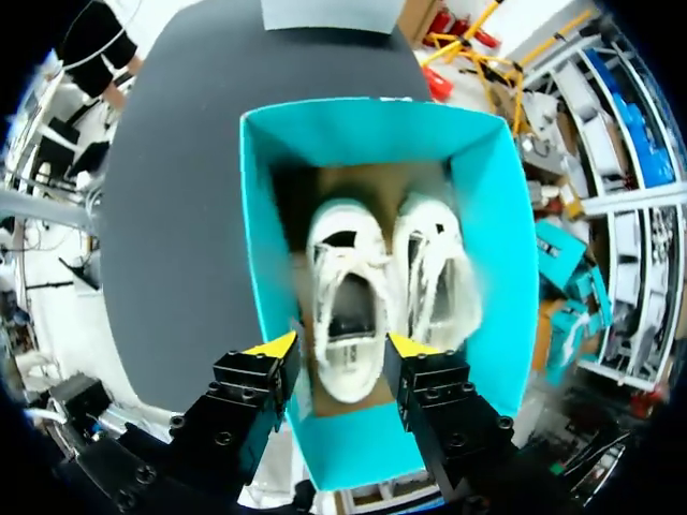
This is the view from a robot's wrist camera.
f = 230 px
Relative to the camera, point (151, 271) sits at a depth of 26.5cm.
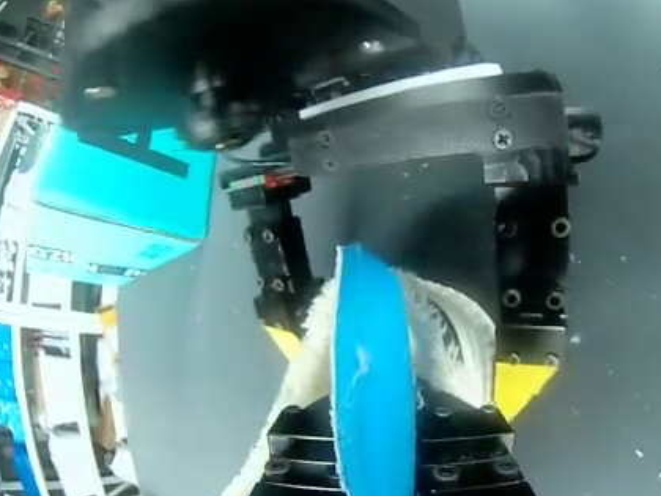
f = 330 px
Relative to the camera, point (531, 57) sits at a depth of 12.7cm.
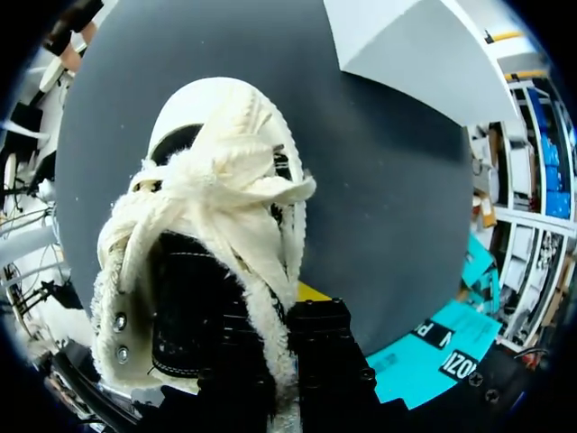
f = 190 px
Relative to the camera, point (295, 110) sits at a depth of 15.5cm.
